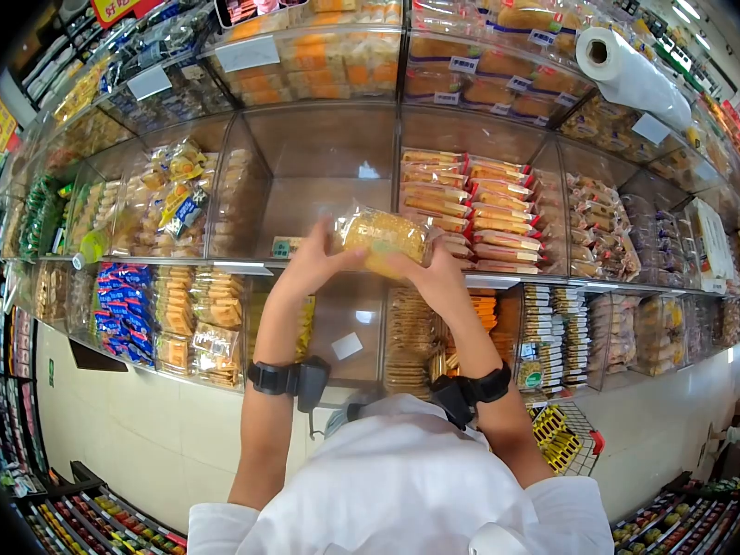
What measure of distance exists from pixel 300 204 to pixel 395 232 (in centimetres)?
35.6

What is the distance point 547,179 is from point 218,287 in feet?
2.480

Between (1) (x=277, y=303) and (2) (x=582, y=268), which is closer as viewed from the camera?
(1) (x=277, y=303)

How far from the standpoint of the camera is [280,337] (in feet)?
1.009

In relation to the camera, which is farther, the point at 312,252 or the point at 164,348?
the point at 164,348

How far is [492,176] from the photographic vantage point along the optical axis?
0.511 m

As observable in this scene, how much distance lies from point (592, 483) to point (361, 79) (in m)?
0.646

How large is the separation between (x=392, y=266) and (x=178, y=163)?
52.9 centimetres

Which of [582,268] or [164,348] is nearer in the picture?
[582,268]

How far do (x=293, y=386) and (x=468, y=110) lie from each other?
52.2 cm

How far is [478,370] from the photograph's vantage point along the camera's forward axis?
0.307 meters

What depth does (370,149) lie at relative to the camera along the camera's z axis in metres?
0.682

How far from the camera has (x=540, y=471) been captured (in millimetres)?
251

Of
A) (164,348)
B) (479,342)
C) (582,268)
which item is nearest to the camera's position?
(479,342)

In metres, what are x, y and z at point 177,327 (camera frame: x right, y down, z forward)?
(-0.469, 0.116, 0.566)

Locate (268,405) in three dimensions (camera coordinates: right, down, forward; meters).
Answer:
(-0.119, 0.146, 0.290)

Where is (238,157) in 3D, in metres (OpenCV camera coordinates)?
(-0.284, -0.257, 0.524)

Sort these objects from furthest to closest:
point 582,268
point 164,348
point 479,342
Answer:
1. point 164,348
2. point 582,268
3. point 479,342

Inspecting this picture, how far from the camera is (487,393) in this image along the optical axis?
0.968ft

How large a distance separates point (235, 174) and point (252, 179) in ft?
0.174

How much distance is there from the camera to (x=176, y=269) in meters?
0.572

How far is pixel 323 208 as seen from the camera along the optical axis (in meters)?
0.595

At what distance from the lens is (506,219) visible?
19.17 inches
